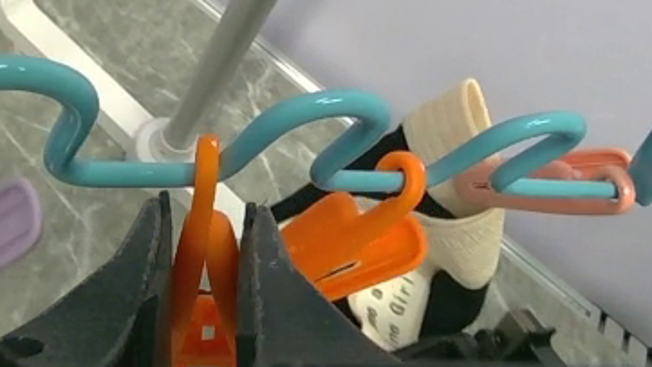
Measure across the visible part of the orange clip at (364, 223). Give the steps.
Real span ≈ 2.2 cm
Edge pixels: (345, 194), (399, 273)
Apparent span = sqrt((399 - 345)^2 + (273 - 194)^2) = 96 px
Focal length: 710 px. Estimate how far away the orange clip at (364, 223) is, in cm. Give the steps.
Distance from the camera = focal length * real span / apparent span = 710 * 2.2 / 96 = 16.3 cm
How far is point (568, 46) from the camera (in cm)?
59.7
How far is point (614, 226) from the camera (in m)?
0.670
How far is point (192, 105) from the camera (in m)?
0.478
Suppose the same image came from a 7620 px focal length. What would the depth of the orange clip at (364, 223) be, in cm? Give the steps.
Distance from the camera = focal length * real span / apparent span = 7620 * 2.2 / 96 = 174.6 cm
